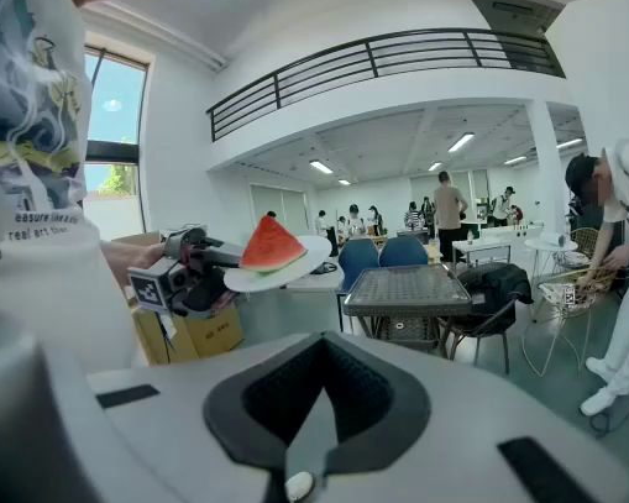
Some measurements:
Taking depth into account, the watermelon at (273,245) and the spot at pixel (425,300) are 3 feet apart.
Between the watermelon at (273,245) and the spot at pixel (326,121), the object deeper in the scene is the spot at pixel (326,121).
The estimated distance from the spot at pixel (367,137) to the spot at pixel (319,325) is 11 feet.
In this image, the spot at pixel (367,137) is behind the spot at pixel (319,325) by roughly 4 feet.
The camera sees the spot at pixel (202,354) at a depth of 4 feet.
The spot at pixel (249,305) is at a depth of 9 feet.
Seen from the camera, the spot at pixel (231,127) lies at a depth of 9 feet.
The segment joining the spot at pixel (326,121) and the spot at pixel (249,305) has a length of 9 feet.
